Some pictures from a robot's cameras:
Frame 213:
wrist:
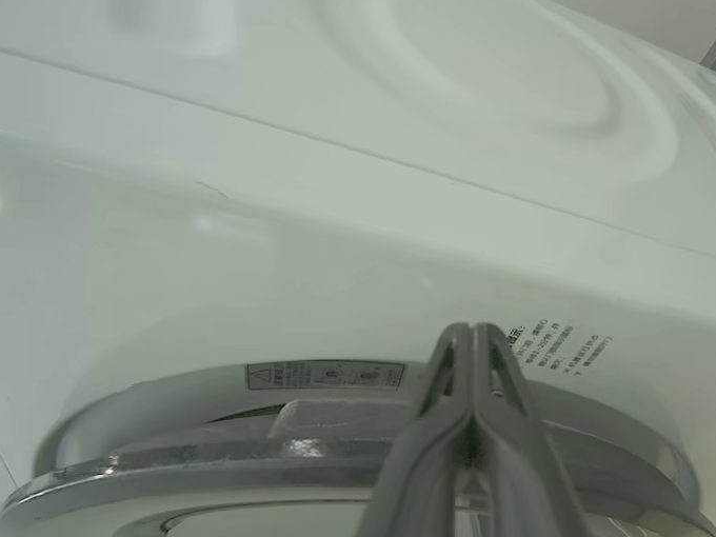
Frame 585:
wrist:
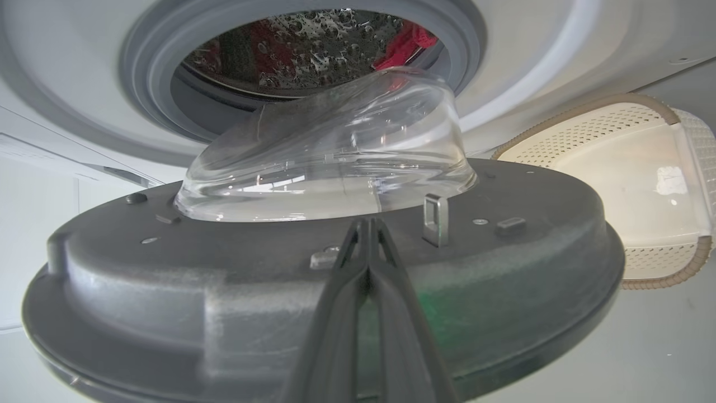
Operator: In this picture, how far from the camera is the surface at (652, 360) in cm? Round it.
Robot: 36
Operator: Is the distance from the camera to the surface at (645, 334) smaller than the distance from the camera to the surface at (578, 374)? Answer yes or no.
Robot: yes
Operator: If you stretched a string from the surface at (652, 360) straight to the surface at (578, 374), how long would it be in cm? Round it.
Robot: 12
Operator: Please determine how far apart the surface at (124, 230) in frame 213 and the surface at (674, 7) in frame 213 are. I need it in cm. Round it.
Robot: 67
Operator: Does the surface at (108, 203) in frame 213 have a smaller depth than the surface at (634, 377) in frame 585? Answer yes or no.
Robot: yes
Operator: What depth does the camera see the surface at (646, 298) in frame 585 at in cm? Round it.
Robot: 37
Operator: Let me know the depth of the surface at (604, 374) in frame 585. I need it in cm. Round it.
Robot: 41
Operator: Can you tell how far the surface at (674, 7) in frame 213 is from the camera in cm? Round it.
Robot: 57
